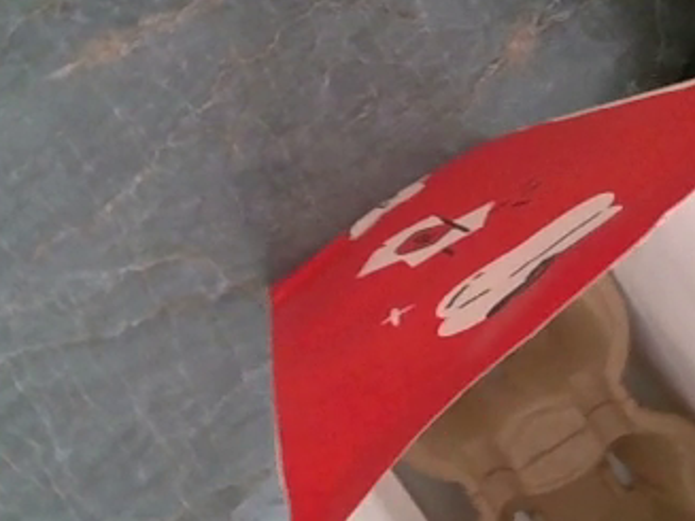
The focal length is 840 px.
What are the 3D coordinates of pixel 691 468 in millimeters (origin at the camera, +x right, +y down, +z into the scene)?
(132, 80, 310)

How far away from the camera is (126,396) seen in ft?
1.125

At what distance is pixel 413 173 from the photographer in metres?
0.345

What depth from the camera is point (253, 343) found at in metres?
0.346

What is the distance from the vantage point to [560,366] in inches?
12.70

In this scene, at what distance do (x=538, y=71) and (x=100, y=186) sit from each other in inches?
7.20

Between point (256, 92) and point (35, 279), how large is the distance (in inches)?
4.49

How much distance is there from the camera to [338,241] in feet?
1.072

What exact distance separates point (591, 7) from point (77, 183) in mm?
221

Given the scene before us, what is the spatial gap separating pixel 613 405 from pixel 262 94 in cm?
18.6

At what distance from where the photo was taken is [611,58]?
34.9 centimetres

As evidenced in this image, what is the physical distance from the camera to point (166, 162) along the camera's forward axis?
33.7cm

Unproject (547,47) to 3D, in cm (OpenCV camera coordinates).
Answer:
(8.3, -8.8, 34.6)

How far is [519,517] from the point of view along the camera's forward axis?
1.082ft

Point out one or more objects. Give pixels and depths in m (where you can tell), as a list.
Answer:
- paper bag (432, 296)
- brown pulp cup tray (581, 466): 0.328 m
